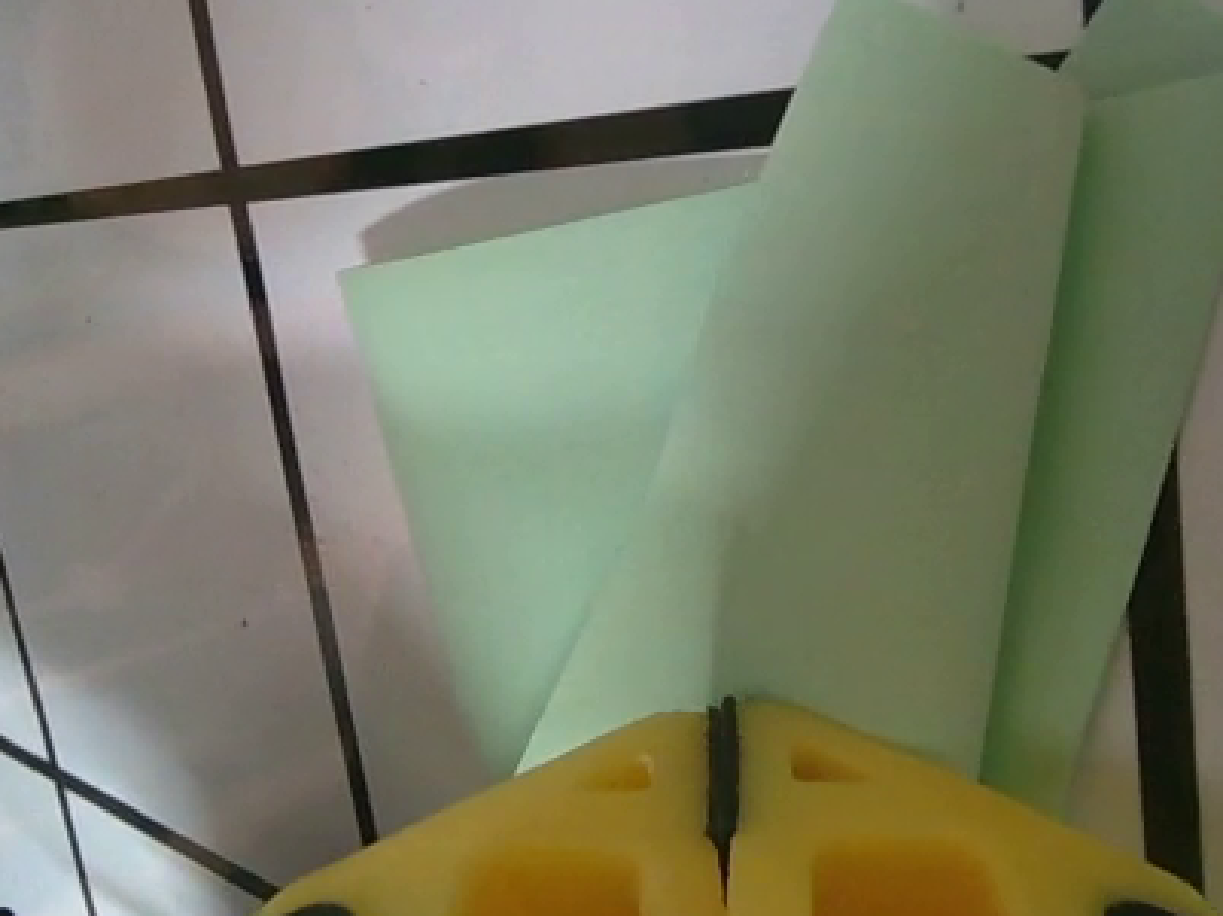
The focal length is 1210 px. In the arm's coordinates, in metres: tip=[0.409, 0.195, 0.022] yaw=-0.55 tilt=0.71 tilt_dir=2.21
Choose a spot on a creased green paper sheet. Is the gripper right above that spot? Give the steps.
Creased green paper sheet: at (816, 558)
Where the gripper would land: (789, 731)
Error right in the picture ≈ 0.003 m
Error up in the picture ≈ 0.016 m
Picture right, in the arm's axes = (cos(yaw), sin(yaw)) = (cos(-0.55), sin(-0.55)) = (0.853, -0.523)
Picture up, in the arm's axes = (-sin(yaw), cos(yaw)) = (0.523, 0.853)
Move = error right × picture right + error up × picture up = 0.003 × (0.853, -0.523) + 0.016 × (0.523, 0.853) = (0.011, 0.012) m
New position = tip + move = (0.409, 0.195) + (0.011, 0.012) = (0.420, 0.207) m
Distance to move = √(0.011² + 0.012²) = 0.016 m
Lined up (within 0.02 m)? 0.016 < 0.02, so yes
